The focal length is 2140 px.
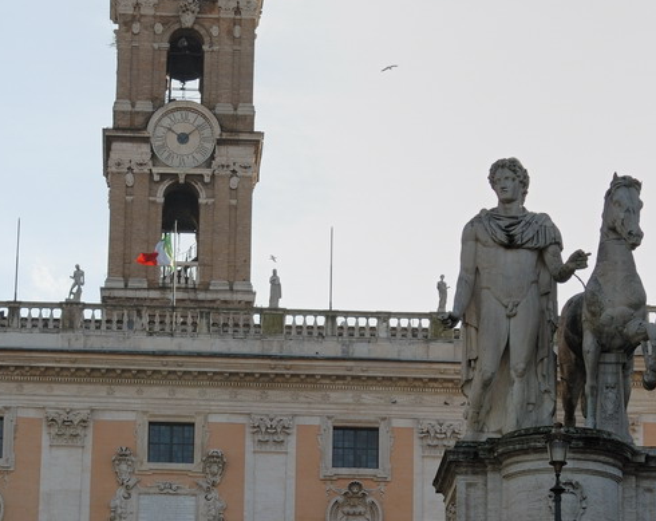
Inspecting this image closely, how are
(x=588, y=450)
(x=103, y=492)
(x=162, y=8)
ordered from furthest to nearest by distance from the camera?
(x=162, y=8) → (x=103, y=492) → (x=588, y=450)

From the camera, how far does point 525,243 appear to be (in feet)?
90.9

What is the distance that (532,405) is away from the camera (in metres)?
27.4

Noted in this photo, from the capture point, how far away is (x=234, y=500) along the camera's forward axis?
59.5 m

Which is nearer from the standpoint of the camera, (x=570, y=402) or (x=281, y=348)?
(x=570, y=402)

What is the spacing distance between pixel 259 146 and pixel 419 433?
15.8m

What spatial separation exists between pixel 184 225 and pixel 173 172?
261 cm

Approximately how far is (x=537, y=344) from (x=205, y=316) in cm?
3452

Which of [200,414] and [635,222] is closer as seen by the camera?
[635,222]

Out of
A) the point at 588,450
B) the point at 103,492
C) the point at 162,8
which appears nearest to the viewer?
the point at 588,450

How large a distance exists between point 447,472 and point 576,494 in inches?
98.4

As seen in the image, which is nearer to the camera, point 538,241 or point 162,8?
point 538,241

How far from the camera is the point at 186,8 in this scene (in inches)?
2949

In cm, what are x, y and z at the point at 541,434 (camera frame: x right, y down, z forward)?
(261, 213, 2626)

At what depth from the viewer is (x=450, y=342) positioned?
6092 cm

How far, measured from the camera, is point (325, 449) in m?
60.2

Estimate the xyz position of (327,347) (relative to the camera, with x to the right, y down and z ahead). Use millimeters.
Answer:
(-19, 2481, 61025)

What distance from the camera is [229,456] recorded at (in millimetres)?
59925

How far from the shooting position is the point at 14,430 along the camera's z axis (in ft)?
196

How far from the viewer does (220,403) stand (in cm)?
6039

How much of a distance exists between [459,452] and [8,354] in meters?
34.0

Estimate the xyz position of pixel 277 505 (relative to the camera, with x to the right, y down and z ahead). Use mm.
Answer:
(-1396, 6833, 59514)

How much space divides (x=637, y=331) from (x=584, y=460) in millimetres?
1850
